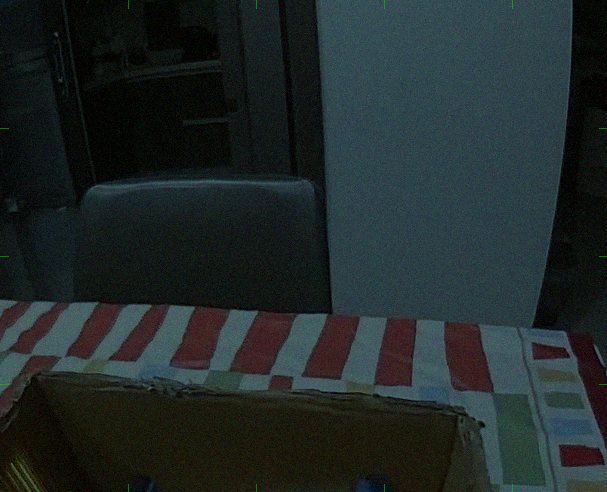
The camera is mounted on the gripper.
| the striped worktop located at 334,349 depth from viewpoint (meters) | 0.514 |
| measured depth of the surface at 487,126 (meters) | 1.168 |
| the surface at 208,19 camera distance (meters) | 3.301 |
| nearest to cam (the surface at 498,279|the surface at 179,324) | surface at 179,324 |
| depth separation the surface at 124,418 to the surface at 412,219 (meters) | 1.053 |
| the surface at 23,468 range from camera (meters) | 0.228 |
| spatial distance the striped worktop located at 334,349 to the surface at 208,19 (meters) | 3.324 |
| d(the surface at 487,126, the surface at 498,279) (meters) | 0.418 |
